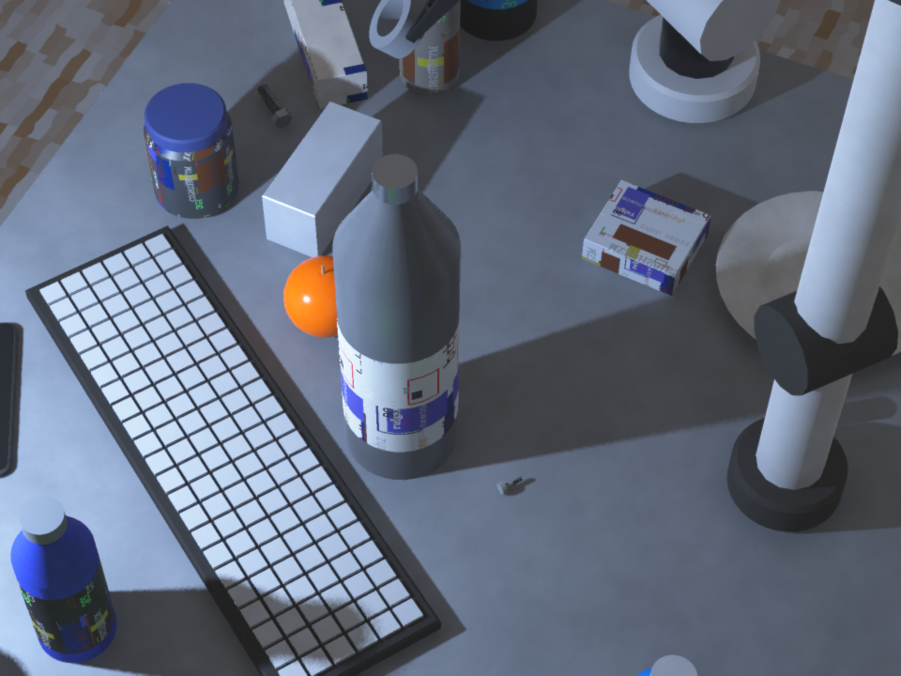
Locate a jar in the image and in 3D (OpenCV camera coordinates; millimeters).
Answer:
(190, 150), at (-209, -151, 1591)

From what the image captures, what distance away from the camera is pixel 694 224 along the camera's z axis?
162.8cm

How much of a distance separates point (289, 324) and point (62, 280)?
189 mm

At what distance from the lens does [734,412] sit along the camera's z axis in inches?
61.11

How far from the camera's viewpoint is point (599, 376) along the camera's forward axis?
1.57 meters

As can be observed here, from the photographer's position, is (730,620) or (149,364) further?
(149,364)

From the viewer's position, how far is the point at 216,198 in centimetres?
164.5

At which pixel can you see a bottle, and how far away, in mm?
(398, 325), 1351 mm

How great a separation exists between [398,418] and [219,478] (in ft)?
0.50

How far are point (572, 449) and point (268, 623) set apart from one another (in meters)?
0.28

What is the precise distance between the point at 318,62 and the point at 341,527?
45.7cm

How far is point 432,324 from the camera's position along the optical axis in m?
1.36

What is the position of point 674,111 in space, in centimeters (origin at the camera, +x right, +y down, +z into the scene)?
(19.5, -19.8, 171.9)

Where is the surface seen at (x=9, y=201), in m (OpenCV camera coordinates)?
(-0.565, -0.175, 2.529)

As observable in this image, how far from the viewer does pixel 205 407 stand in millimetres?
1531

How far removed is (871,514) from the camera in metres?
1.50

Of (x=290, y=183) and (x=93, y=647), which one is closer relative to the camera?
(x=93, y=647)

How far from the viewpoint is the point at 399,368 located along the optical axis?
4.569 feet

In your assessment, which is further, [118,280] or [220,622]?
[118,280]
